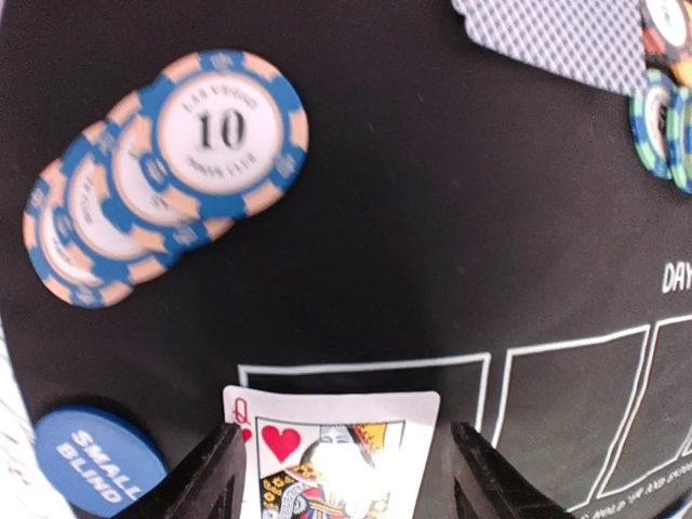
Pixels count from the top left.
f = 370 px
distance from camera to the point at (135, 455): 0.089 metres
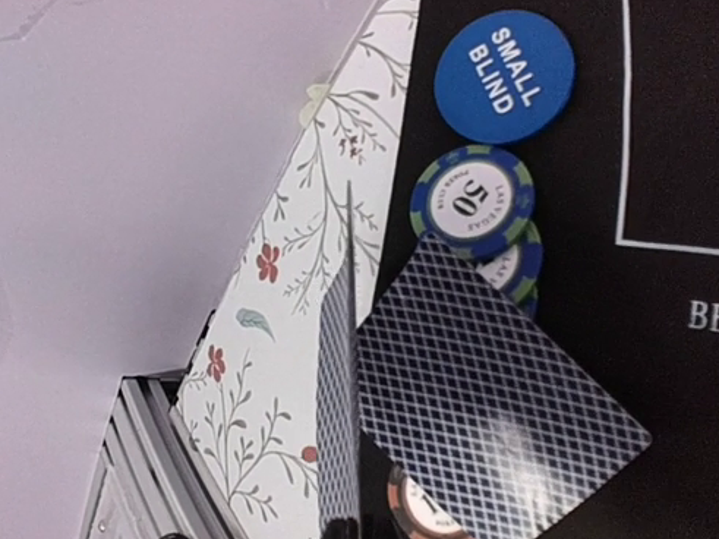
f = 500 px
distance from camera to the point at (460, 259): 0.143 metres
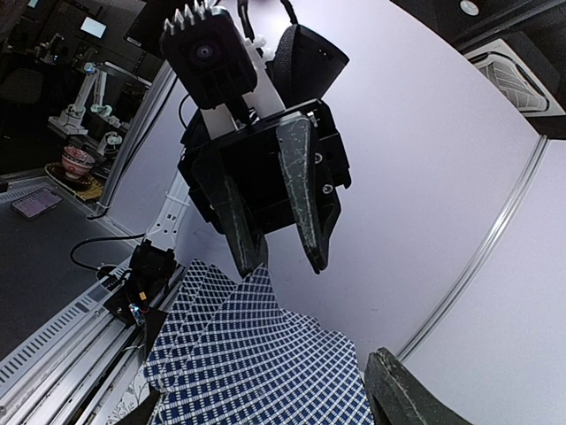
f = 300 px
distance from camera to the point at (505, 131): 0.710 metres
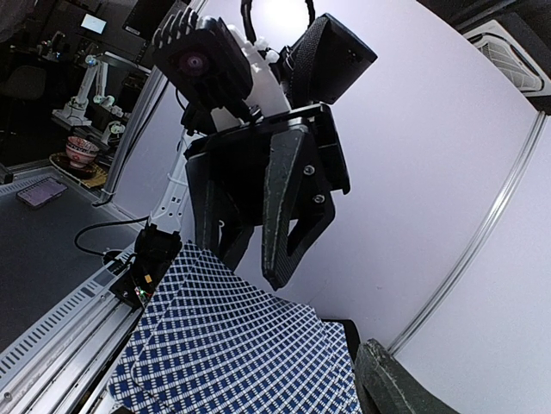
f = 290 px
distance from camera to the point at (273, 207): 0.133 metres
